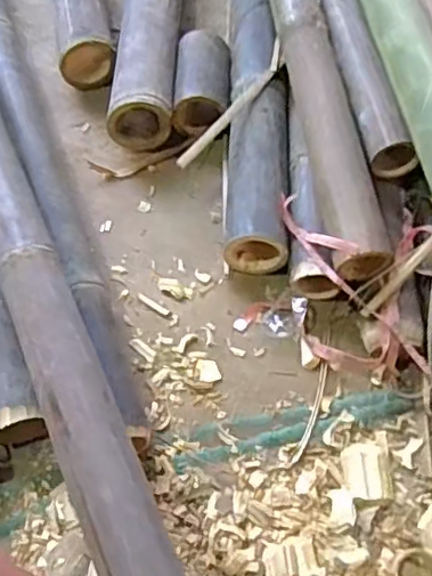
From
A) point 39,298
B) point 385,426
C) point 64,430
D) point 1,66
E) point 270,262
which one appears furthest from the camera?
point 1,66

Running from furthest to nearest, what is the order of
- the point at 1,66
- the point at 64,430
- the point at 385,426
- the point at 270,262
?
the point at 1,66
the point at 270,262
the point at 385,426
the point at 64,430

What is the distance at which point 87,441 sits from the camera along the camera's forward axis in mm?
498

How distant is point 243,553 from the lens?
1.933ft

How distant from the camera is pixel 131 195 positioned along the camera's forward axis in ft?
2.734

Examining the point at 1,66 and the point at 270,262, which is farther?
the point at 1,66

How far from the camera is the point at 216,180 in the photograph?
84.6 centimetres

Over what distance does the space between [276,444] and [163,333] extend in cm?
17.5

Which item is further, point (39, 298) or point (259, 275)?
point (259, 275)

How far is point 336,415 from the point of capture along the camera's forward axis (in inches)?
26.43

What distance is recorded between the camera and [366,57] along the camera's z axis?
0.788 metres

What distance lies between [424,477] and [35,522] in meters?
0.381

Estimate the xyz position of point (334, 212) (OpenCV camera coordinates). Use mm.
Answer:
(123, -77, 703)

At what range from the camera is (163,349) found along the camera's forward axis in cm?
71.2

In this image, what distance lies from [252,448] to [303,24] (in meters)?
0.509

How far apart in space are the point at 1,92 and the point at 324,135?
400mm

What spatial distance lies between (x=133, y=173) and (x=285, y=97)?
21.3cm

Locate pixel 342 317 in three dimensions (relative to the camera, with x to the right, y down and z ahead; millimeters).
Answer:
(141, 36, 741)

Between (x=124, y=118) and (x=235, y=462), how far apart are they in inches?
17.49

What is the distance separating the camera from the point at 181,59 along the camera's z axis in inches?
34.60

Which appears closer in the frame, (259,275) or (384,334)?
(384,334)

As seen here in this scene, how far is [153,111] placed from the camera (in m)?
0.820

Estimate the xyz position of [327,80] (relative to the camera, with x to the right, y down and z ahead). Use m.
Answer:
(0.123, -0.231, 0.766)
